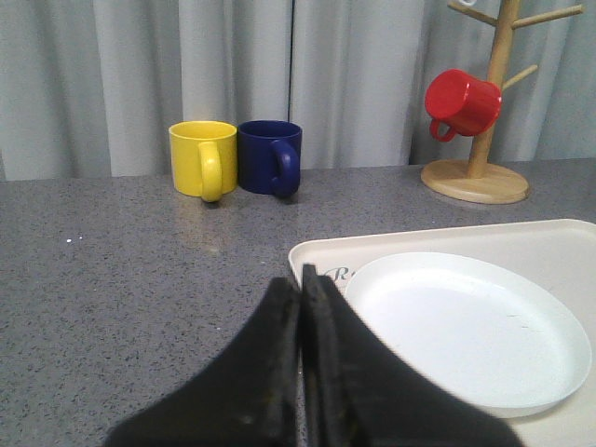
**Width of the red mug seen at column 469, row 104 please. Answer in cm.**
Something like 9.0 cm.

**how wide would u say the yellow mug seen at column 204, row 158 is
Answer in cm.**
8.4 cm

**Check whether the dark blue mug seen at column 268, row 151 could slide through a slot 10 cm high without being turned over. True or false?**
true

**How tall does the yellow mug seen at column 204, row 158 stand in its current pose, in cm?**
I'd say 7.9 cm.

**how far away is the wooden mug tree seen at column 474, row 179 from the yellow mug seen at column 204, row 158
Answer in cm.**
About 38.8 cm, straight-line.

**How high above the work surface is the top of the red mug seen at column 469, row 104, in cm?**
Its top is 15.9 cm up.

